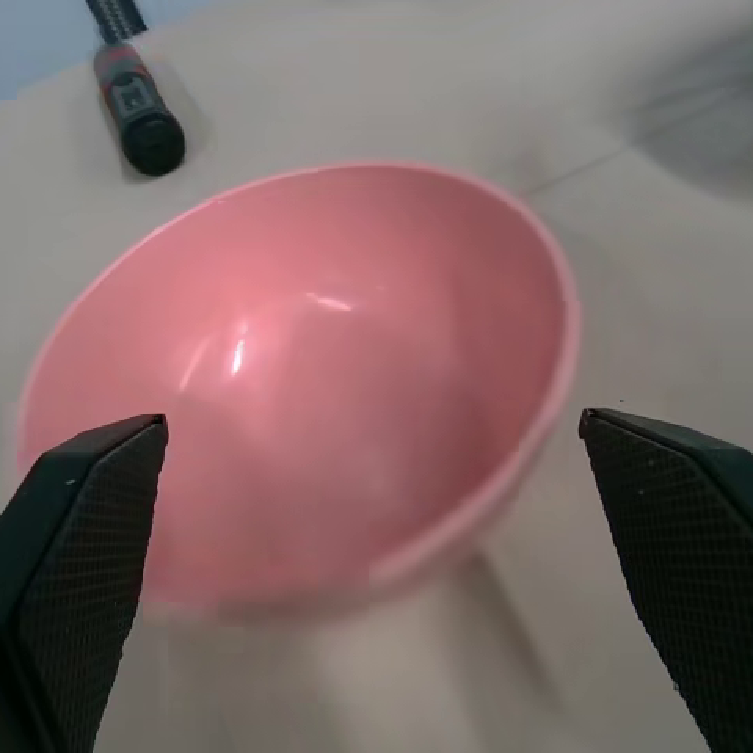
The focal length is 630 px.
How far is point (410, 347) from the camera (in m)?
0.204
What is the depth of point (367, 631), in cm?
15.4
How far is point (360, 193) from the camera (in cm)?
20.4
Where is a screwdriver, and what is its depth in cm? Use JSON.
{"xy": [137, 115], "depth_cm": 35.7}
